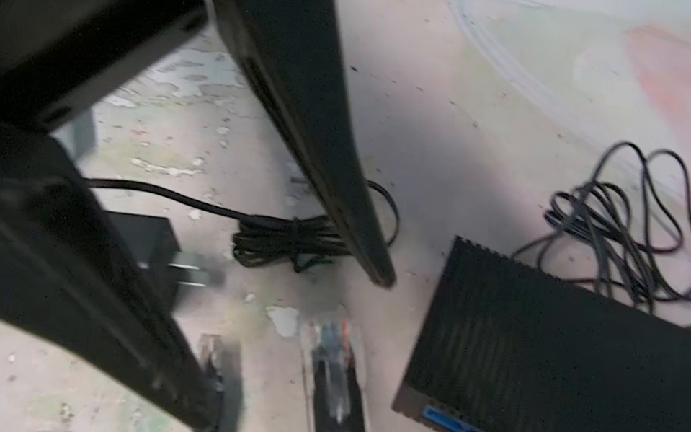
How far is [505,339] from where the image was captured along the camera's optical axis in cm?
18.1

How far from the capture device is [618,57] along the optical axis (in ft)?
1.115

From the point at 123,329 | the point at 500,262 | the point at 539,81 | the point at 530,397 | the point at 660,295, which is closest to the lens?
the point at 123,329

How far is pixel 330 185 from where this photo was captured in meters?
0.095

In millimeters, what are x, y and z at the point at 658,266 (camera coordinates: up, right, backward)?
(-23, 151, -237)

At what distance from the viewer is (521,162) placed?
0.275 meters

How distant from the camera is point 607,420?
16.6 cm

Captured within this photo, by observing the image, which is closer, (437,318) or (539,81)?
(437,318)

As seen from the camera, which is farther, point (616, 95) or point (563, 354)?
point (616, 95)

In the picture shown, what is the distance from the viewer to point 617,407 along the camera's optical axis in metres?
0.168

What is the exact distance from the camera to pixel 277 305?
8.45 inches

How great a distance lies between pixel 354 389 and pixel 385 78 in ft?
0.825

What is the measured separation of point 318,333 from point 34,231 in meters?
0.053

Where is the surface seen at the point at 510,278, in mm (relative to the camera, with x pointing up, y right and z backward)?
(-24, 66, -196)

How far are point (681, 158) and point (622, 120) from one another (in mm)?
38

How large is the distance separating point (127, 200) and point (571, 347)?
212 mm

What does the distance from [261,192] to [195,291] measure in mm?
60

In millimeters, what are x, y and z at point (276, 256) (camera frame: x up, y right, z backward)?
(-18, -32, -226)

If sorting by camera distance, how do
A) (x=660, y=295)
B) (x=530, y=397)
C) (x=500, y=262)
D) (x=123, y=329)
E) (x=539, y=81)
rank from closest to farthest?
(x=123, y=329) < (x=530, y=397) < (x=500, y=262) < (x=660, y=295) < (x=539, y=81)

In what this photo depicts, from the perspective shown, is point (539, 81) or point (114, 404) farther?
point (539, 81)

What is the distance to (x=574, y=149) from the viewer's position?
0.929 ft

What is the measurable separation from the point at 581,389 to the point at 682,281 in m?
0.102

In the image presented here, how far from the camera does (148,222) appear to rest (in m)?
0.196
